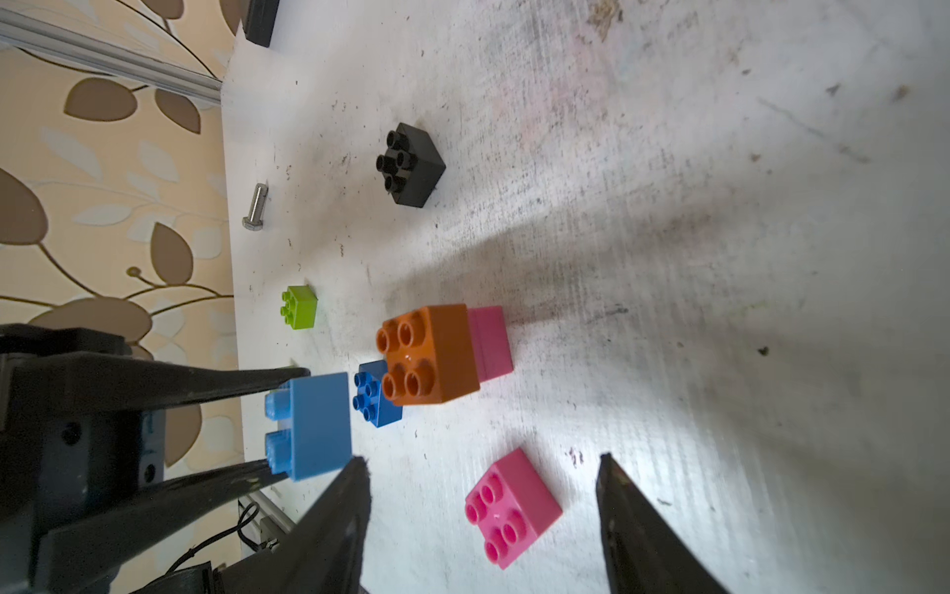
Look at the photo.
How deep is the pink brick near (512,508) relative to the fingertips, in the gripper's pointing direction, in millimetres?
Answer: 25 millimetres
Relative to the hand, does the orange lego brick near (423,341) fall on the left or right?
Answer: Left
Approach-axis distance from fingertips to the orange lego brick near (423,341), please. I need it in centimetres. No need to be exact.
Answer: 4 centimetres
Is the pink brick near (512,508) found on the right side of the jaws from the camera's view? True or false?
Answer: True
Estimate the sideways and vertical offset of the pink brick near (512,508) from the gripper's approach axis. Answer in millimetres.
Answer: 12 millimetres right, then 52 millimetres down
